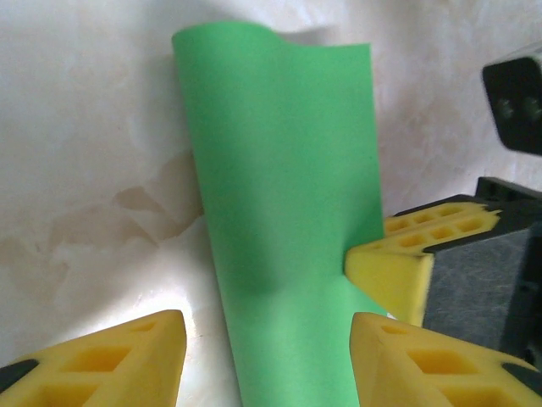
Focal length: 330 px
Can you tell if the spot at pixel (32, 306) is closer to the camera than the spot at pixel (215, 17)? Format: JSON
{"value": true}

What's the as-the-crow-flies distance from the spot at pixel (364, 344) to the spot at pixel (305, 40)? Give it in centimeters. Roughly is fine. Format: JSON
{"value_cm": 12}

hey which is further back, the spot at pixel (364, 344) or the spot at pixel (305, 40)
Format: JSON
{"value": "spot at pixel (305, 40)"}

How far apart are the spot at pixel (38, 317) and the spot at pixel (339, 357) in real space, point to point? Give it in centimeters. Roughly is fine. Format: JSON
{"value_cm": 12}

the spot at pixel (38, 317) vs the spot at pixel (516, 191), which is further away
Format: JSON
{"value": "spot at pixel (516, 191)"}

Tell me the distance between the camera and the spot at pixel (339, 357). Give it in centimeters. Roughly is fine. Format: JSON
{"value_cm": 15}

